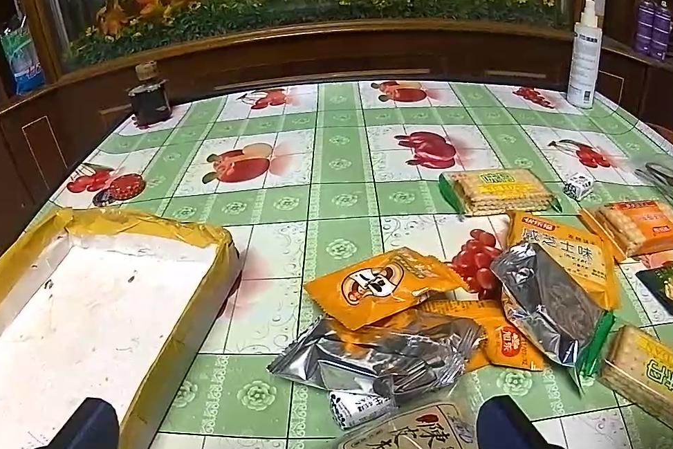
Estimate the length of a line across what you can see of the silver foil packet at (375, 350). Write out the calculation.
True size ≈ 9.4 cm
Edges: (298, 338), (466, 366)
Apparent size = √((466 - 298)² + (366 - 338)²) = 170 px
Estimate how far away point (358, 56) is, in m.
1.151
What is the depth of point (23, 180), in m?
1.275
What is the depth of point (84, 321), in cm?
30.0
